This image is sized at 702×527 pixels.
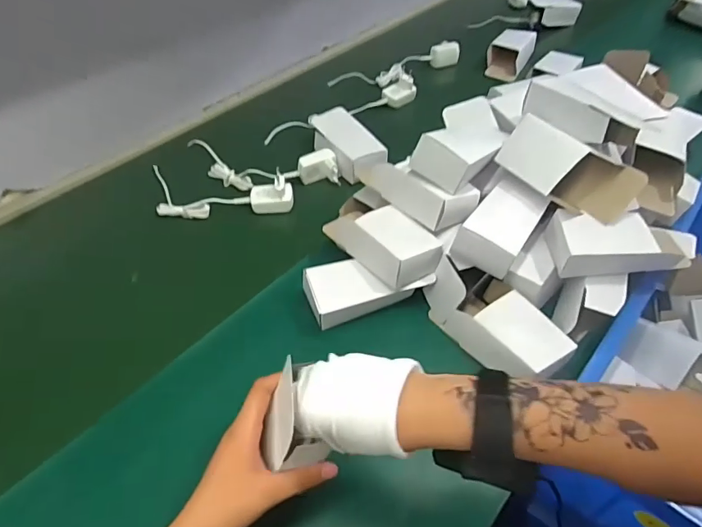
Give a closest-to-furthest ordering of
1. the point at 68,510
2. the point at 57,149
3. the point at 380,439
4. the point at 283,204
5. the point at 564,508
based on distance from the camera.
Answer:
the point at 380,439
the point at 68,510
the point at 564,508
the point at 283,204
the point at 57,149

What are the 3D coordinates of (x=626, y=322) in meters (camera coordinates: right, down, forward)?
(0.306, 0.065, 0.517)

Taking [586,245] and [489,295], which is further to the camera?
[489,295]

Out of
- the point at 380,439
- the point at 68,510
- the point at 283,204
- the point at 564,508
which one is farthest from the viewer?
the point at 283,204

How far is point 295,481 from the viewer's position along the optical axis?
1.167 feet

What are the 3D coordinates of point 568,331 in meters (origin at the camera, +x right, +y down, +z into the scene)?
(0.227, 0.070, 0.484)

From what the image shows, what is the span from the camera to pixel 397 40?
1072mm

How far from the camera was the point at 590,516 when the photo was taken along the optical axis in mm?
502

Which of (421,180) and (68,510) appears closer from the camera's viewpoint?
(68,510)

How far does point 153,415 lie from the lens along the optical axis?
1.559 ft

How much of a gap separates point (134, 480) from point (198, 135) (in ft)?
1.862

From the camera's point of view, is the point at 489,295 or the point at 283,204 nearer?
the point at 489,295

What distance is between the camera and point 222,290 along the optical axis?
0.803 m

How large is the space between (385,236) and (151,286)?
441mm

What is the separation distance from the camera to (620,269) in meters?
0.507

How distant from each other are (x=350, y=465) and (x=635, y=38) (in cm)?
129.5

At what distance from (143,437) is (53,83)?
0.573 m

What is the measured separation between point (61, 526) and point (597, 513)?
527 mm

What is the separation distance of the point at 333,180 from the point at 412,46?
49.7 cm

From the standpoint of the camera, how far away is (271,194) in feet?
2.225

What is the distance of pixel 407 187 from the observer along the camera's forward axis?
551mm

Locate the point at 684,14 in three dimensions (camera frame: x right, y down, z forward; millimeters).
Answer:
(805, -601, 1123)

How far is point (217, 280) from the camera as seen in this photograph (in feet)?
2.617
